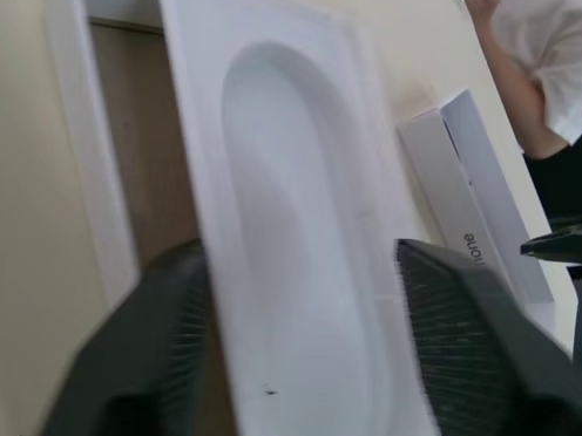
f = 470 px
The distance from the camera to the person near column 573, row 34 is 866 mm.
The photo places the spot at pixel column 18, row 302 at a depth of 102 mm.
The distance from the camera to the spot at pixel column 457, row 168 comes out to 306 mm.
The distance from the camera to the spot at pixel column 53, row 183 is 114 mm.
The spot at pixel column 311, row 59 lies at roughly 164 mm from the camera.
